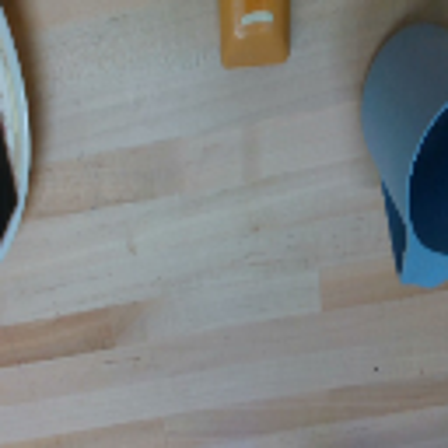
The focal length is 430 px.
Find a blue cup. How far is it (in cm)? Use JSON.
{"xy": [418, 148], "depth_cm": 23.6}
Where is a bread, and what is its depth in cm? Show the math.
Location: (257, 33)
Endpoints: (222, 33), (288, 33)
Apparent size = 288 - 222 = 66 px
Actual size ≈ 4.2 cm
Depth = focal length * actual size / apparent size = 430 * 4.2 / 66 = 27.4 cm
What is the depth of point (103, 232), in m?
0.356
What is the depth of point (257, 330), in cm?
39.4
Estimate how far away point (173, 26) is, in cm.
29.9
